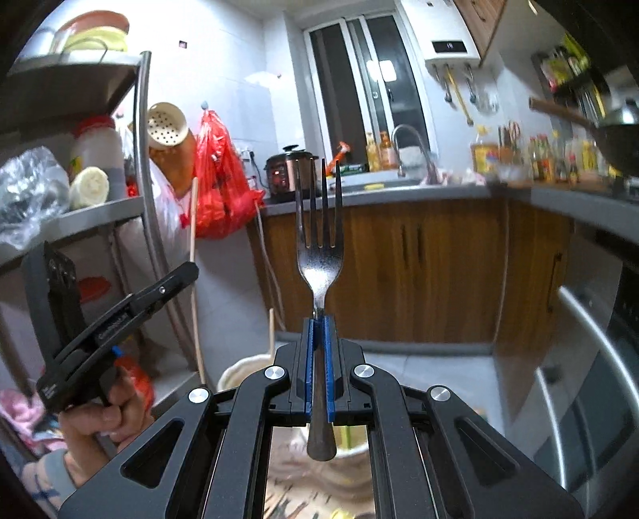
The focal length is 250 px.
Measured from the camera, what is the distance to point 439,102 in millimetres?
1114

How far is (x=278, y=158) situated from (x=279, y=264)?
55.0cm

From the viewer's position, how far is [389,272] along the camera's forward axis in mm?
1008

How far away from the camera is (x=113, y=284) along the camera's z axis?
0.597 m

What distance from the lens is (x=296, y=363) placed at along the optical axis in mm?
86

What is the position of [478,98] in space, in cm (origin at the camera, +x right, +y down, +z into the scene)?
(93.1, -97.2, 96.9)

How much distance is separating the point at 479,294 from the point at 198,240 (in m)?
1.211

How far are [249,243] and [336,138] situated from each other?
973 millimetres

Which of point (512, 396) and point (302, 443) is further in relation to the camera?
point (512, 396)

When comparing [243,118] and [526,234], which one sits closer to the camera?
[526,234]

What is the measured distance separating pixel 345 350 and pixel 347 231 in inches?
37.70

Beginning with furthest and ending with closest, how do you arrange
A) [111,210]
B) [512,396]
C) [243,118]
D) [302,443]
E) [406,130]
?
[406,130]
[243,118]
[512,396]
[111,210]
[302,443]

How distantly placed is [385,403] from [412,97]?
1799 mm

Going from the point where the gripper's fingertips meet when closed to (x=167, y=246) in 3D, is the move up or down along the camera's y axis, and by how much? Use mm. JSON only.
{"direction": "up", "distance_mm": 89}

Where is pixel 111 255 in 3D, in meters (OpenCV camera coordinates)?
(-0.682, -0.028, 0.591)

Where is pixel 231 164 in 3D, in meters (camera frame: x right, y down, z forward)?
(-0.369, -0.417, 0.924)

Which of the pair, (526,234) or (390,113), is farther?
(390,113)

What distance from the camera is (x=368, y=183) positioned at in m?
1.439

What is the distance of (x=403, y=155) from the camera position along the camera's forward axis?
133.0 centimetres

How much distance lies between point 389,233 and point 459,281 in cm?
35.7

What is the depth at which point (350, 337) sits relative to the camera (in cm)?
120.3

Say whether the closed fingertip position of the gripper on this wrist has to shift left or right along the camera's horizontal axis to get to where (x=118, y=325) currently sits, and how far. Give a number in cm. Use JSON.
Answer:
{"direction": "left", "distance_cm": 13.2}

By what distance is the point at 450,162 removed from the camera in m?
1.191

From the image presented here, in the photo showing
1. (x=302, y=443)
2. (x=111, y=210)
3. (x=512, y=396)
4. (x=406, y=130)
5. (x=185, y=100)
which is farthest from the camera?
(x=406, y=130)

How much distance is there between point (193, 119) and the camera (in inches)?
34.26

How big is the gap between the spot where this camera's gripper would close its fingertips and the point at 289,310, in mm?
1203

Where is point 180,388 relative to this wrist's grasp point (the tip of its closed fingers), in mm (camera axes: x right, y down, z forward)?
(-334, 260, 337)
